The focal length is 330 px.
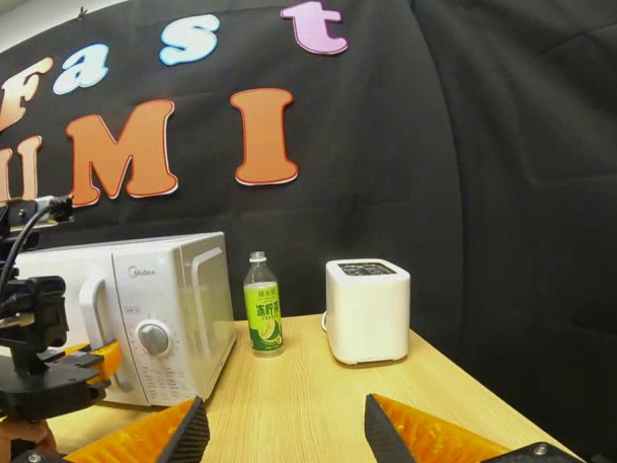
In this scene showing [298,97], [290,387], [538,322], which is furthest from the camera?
[298,97]

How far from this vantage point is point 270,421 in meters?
0.314

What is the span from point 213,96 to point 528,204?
2.708 feet

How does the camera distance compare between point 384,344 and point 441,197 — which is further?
point 441,197

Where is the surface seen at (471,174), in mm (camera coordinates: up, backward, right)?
(176, -755, 429)

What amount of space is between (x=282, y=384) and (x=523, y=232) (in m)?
0.650

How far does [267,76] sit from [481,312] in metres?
0.884

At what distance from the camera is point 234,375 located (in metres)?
0.444

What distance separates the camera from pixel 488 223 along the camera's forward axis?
720mm

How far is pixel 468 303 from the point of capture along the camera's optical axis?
76.0cm

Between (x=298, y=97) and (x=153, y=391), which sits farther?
(x=298, y=97)

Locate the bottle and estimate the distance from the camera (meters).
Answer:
(263, 304), 0.513 meters

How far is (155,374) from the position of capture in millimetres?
315

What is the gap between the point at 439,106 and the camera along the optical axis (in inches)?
30.80

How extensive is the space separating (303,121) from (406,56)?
1.340 ft

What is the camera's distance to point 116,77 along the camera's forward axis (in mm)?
700

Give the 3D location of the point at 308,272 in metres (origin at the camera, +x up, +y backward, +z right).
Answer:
(-0.111, -0.768, 0.001)

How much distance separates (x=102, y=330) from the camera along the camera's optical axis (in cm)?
28.4
